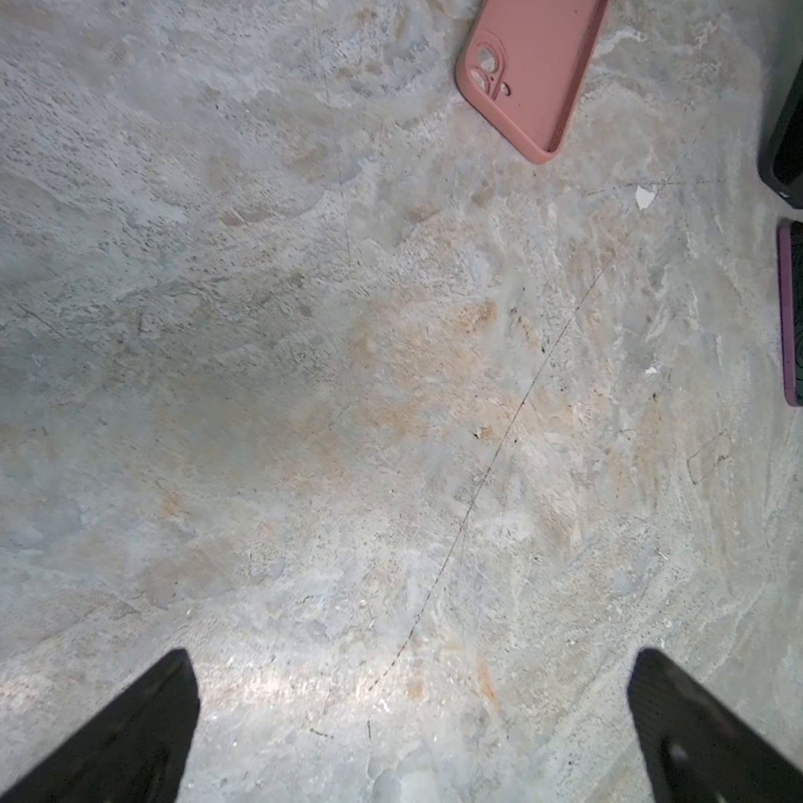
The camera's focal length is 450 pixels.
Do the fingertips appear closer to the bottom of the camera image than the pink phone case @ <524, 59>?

Yes

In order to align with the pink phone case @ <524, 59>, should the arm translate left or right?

Right

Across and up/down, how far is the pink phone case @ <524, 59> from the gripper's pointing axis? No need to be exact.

7 cm right, 14 cm up

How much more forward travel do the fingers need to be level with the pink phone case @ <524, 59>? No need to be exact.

26 cm

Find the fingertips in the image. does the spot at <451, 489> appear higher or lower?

Higher

